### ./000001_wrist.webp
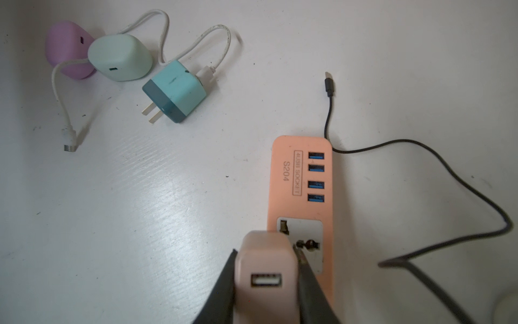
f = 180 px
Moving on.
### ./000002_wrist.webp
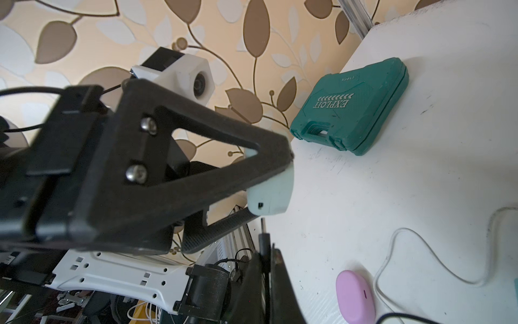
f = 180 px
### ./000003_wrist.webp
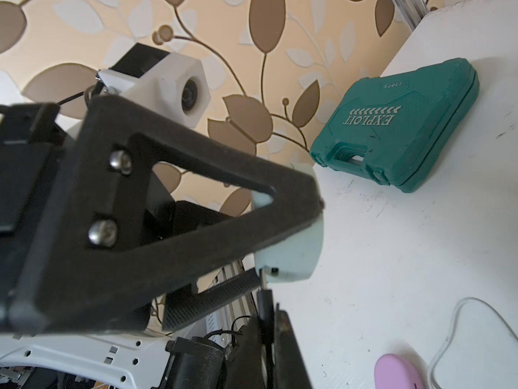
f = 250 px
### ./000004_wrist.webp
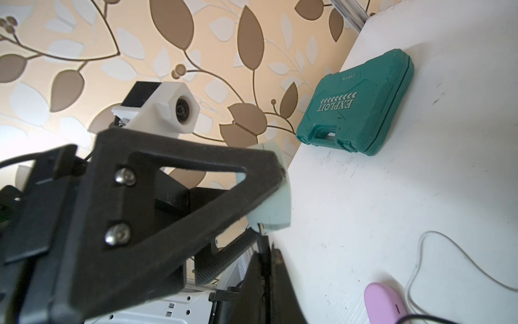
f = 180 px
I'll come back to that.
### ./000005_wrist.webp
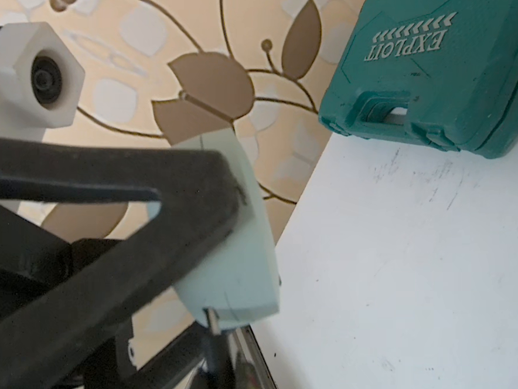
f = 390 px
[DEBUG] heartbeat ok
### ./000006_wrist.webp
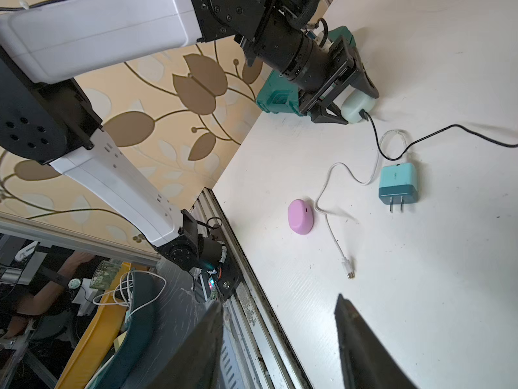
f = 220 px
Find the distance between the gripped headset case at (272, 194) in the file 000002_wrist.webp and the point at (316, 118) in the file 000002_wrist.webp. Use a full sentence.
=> Going straight from the gripped headset case at (272, 194) in the file 000002_wrist.webp to the point at (316, 118) in the file 000002_wrist.webp covers 39.8 cm.
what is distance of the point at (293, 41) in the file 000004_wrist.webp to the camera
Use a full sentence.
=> Looking through the camera, the point at (293, 41) in the file 000004_wrist.webp is about 56.4 cm away.
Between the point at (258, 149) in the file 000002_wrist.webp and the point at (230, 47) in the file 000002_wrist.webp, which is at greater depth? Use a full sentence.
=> When the point at (258, 149) in the file 000002_wrist.webp and the point at (230, 47) in the file 000002_wrist.webp are compared by camera distance, the farther is the point at (230, 47) in the file 000002_wrist.webp.
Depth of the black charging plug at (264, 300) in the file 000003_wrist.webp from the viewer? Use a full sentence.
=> Along the camera's viewing axis, the black charging plug at (264, 300) in the file 000003_wrist.webp is 9.2 cm out.
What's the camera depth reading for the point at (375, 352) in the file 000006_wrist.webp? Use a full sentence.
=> The point at (375, 352) in the file 000006_wrist.webp lies at roughly 6.6 cm from the camera.
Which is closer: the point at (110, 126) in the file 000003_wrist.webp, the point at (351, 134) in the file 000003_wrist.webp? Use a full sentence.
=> Of the point at (110, 126) in the file 000003_wrist.webp and the point at (351, 134) in the file 000003_wrist.webp, nearest the camera position is the point at (110, 126) in the file 000003_wrist.webp.
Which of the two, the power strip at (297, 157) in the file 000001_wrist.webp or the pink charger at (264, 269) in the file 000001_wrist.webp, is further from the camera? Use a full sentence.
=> Checking the power strip at (297, 157) in the file 000001_wrist.webp against the pink charger at (264, 269) in the file 000001_wrist.webp, the farther from the camera turns out to be the power strip.
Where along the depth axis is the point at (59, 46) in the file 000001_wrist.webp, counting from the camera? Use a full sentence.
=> The point at (59, 46) in the file 000001_wrist.webp has a depth from the camera of 20.2 cm.
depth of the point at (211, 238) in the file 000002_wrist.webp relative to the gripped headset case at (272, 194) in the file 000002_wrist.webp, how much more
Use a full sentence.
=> Seen from the camera, the point at (211, 238) in the file 000002_wrist.webp lies further off than the gripped headset case at (272, 194) in the file 000002_wrist.webp by about 3.8 cm.
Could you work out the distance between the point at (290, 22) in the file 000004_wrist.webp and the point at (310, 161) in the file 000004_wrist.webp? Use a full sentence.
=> The real-world distance between the point at (290, 22) in the file 000004_wrist.webp and the point at (310, 161) in the file 000004_wrist.webp is approximately 39.5 cm.
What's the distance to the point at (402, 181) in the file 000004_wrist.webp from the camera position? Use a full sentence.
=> The depth of the point at (402, 181) in the file 000004_wrist.webp is 28.4 cm.
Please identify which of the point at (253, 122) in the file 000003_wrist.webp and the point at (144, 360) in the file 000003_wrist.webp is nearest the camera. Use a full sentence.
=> Between the point at (253, 122) in the file 000003_wrist.webp and the point at (144, 360) in the file 000003_wrist.webp, the one that comes first in depth is the point at (144, 360) in the file 000003_wrist.webp.
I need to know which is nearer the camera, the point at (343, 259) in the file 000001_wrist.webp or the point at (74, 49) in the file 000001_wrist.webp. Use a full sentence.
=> For the point at (343, 259) in the file 000001_wrist.webp versus the point at (74, 49) in the file 000001_wrist.webp, closer to the camera is the point at (343, 259) in the file 000001_wrist.webp.
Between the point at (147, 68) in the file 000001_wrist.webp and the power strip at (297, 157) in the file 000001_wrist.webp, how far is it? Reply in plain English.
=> Straight-line distance, the power strip at (297, 157) in the file 000001_wrist.webp to the point at (147, 68) in the file 000001_wrist.webp: 19.8 cm.
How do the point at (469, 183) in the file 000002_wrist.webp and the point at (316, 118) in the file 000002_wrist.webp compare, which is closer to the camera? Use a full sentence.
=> From the camera's viewpoint, the closer of the point at (469, 183) in the file 000002_wrist.webp and the point at (316, 118) in the file 000002_wrist.webp is the point at (469, 183) in the file 000002_wrist.webp.
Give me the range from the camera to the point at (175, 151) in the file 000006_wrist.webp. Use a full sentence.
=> Relative to the camera, the point at (175, 151) in the file 000006_wrist.webp sits at a depth of 69.2 cm.
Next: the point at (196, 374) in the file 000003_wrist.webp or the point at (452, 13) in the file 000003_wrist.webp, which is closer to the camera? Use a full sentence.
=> Between the point at (196, 374) in the file 000003_wrist.webp and the point at (452, 13) in the file 000003_wrist.webp, the lens is nearest to the point at (196, 374) in the file 000003_wrist.webp.
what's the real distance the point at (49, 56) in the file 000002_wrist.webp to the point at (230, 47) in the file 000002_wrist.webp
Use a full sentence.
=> The point at (49, 56) in the file 000002_wrist.webp and the point at (230, 47) in the file 000002_wrist.webp are 41.3 cm apart.
